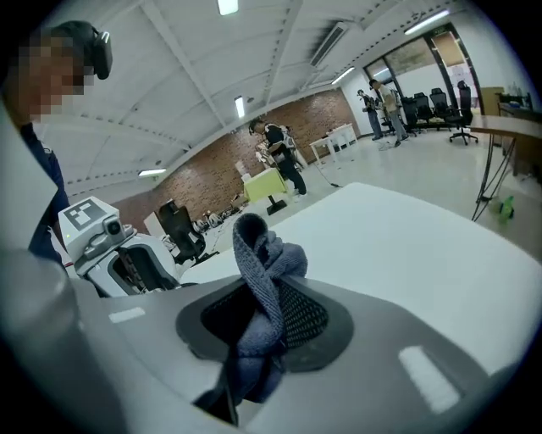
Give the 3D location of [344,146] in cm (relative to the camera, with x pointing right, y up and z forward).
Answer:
(272.1, 243.1, 396.4)

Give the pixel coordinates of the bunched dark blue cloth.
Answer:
(264,263)

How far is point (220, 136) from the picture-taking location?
3.985 metres

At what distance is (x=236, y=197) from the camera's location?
4.406 m

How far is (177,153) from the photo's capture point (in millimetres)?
3821

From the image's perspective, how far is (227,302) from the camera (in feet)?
0.240

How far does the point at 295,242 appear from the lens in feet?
0.833

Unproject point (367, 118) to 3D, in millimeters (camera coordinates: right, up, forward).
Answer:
(3449, 3348, 3247)

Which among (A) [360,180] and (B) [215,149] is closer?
(A) [360,180]

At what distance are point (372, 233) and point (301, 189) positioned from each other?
2.223 m

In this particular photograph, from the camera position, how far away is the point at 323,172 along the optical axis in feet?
9.685

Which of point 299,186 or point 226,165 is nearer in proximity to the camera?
point 299,186

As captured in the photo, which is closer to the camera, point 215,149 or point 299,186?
point 299,186

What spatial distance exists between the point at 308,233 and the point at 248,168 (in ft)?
15.081

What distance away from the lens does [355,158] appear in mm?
2691

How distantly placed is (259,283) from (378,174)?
8.038ft

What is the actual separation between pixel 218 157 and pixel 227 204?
1.784 metres

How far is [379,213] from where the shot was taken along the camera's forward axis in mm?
193
